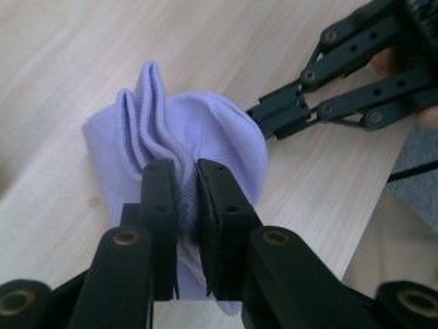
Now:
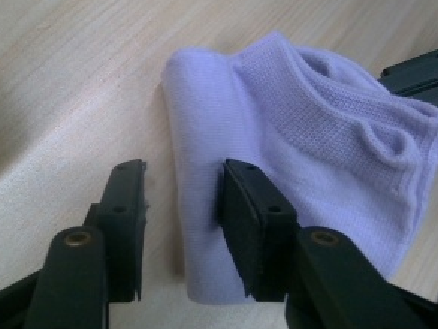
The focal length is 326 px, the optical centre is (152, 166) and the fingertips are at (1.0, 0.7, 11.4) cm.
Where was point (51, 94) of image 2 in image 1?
[21, 150]
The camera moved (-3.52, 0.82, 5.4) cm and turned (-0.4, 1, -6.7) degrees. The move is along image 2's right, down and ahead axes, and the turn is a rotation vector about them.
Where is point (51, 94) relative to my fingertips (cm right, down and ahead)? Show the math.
Match in image 1: (21, 150)
Lens distortion: small
With the camera's turn undone = (21, 150) rotated by (0.4, -1, 6.7) degrees = (17, 132)
Parallax in y = 132 - 94 = 38 px
Pixels from centre = 132 - 166 = -34 px
Depth = (focal length × move down - pixels from centre × move ahead) / parallax = (326 × 0.82 - (-34) × 5.4) / 38 = (267.32 - (-183.6)) / 38 = 450.92 / 38 = 11.9 cm
Right of the camera = (x - centre x) × depth / focal length = (51 - 152) × 11.9 / 326 = -3.7 cm
Down from the camera = (y - centre y) × depth / focal length = (94 - 166) × 11.9 / 326 = -2.6 cm
Offset = (right, down, depth) - fingertips = (-3.7, -2.6, 11.9) - (1.0, 0.7, 11.4) = (-4.7, -3.3, 0.5) cm
Between the fingers? no
